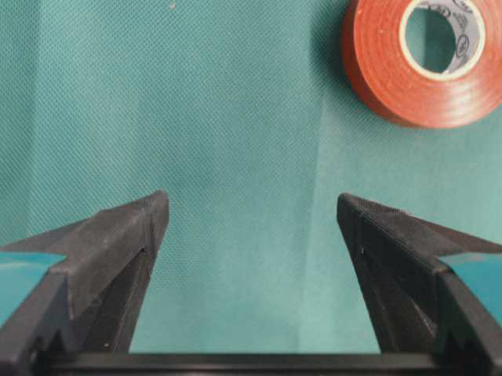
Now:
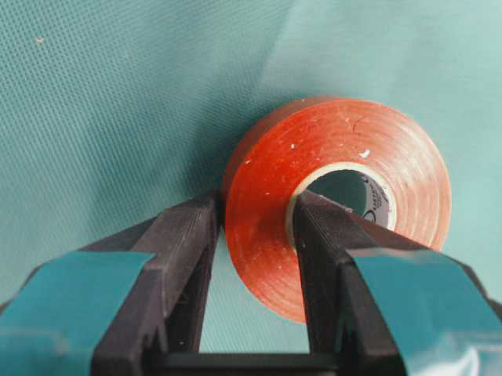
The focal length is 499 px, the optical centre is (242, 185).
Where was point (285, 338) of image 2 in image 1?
[432, 179]
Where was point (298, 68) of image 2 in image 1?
out of view
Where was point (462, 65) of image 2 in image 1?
out of view
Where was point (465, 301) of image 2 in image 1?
on the gripper
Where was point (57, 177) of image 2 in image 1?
[215, 85]
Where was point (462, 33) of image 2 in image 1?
out of view
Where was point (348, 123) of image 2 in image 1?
out of view
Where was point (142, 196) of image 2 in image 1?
[280, 84]
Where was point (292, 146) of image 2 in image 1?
out of view
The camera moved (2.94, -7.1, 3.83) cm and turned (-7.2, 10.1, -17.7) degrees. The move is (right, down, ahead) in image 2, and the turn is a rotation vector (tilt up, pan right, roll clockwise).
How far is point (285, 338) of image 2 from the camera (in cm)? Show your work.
In image 1: (432, 179)
Lens distortion: small
With the camera's turn undone = (432, 179) rotated by (7.2, -10.1, 17.7) degrees = (341, 161)
Disparity in y = 161 − 338 = -177 px
Pixels from centre = 161 − 185 = -24 px
Depth = (focal length × move down − pixels from centre × move ahead) / disparity = (499 × (-7.1) − (-24) × 3.83) / (-177) = (-3542.9 − (-91.92)) / (-177) = -3450.98 / (-177) = 19.5 cm
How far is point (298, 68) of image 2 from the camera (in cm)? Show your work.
In image 1: out of view, so can't triangulate
Depth ≈ 16.8 cm
